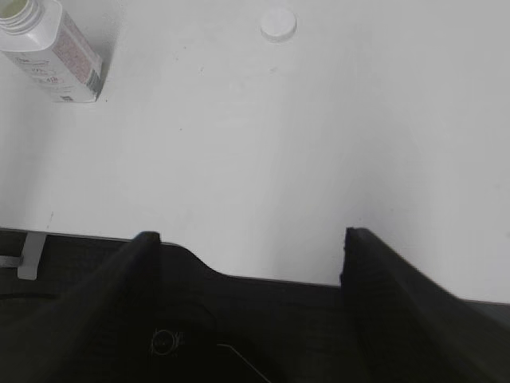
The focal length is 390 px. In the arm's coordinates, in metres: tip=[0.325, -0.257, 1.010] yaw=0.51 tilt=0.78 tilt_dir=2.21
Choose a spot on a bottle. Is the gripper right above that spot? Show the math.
Bottle: at (41, 40)
Where the gripper would land: (294, 312)
Gap right in the image ≈ -0.204 m
Gap up in the image ≈ 0.221 m
Image right, in the arm's axes = (cos(yaw), sin(yaw)) = (cos(0.51), sin(0.51)) = (0.873, 0.488)
Image up, in the arm's axes = (-sin(yaw), cos(yaw)) = (-0.488, 0.873)
Move = gap right × image right + gap up × image up = -0.204 × (0.873, 0.488) + 0.221 × (-0.488, 0.873) = (-0.286, 0.093) m
Target = tip + move = (0.325, -0.257) + (-0.286, 0.093) = (0.039, -0.164) m
Length of the move = √((-0.286)² + 0.093²) = 0.301 m
Lined up (within 0.02 m)? 0.301 ≥ 0.02, so no
